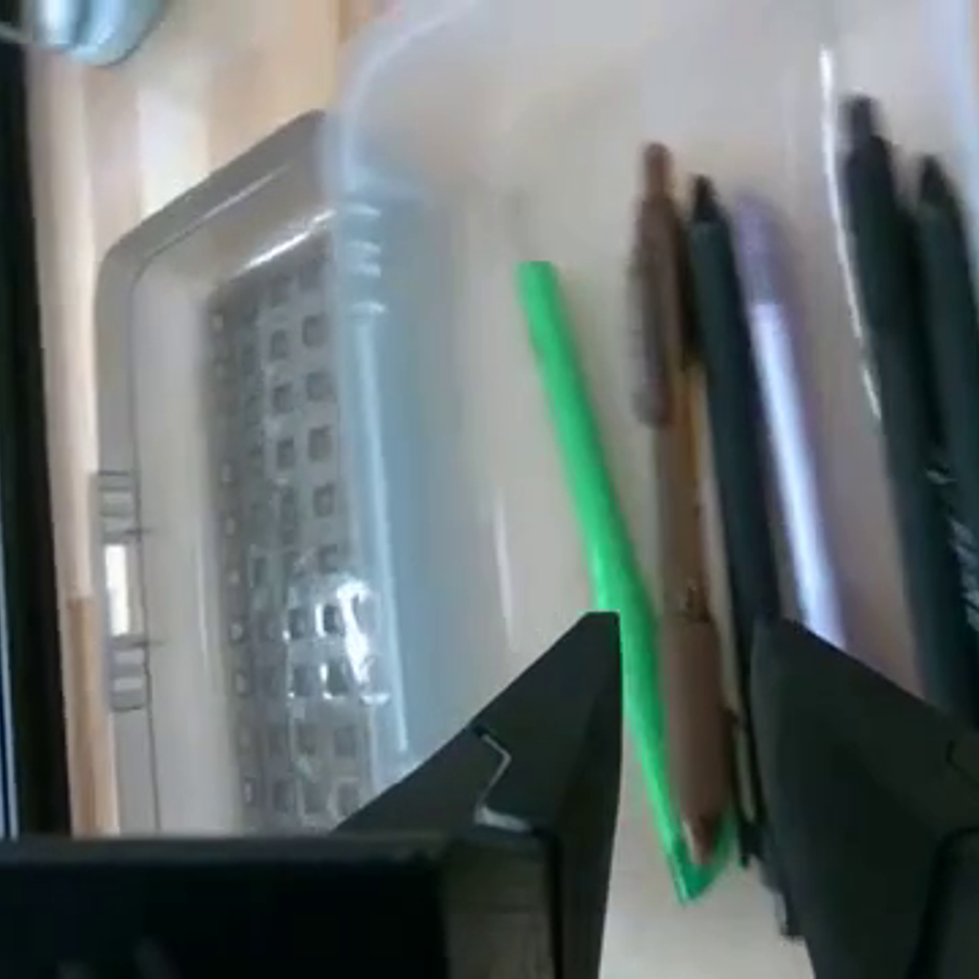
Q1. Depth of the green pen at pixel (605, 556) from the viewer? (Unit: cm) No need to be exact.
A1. Around 18 cm

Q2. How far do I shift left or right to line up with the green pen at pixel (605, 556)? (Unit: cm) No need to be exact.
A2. Left: 1 cm

